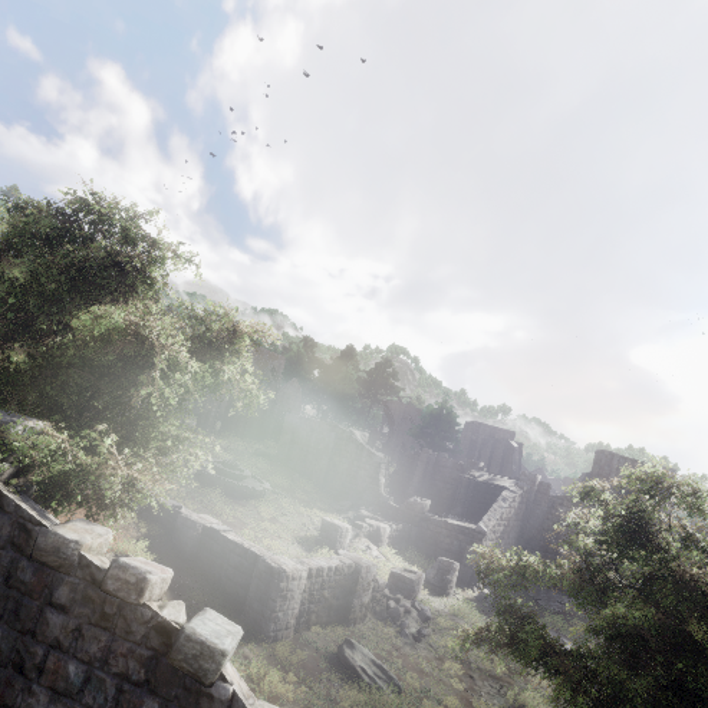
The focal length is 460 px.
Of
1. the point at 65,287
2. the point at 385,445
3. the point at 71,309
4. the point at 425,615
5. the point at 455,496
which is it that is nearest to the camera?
the point at 65,287

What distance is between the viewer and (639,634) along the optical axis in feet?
26.9

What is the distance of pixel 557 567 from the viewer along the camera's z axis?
11.8 m

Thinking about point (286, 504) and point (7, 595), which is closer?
point (7, 595)

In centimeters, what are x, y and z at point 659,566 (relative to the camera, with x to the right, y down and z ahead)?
(567, 401, 873)

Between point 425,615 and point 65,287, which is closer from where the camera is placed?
point 65,287

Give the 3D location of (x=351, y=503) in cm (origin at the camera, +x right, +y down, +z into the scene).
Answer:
(-30, 1156, 3434)

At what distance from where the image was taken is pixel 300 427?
42.5m

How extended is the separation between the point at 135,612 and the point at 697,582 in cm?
922

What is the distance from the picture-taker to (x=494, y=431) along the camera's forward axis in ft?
213

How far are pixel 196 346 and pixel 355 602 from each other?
43.8ft

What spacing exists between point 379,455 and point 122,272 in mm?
30446

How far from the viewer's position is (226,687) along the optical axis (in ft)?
17.9

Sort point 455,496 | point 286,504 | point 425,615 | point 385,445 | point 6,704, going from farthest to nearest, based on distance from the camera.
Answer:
point 385,445 > point 455,496 > point 286,504 > point 425,615 > point 6,704

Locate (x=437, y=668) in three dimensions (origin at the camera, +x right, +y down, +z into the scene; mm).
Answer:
(3208, 12305, 17256)

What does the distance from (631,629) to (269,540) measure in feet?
59.6

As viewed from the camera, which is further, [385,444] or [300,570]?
[385,444]

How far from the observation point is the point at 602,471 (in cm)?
3955

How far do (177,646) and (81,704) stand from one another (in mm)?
1573

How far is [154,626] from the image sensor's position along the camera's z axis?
18.6 feet

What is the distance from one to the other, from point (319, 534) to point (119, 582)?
70.7ft

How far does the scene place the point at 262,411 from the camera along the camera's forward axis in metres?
48.7

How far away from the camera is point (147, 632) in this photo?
223 inches
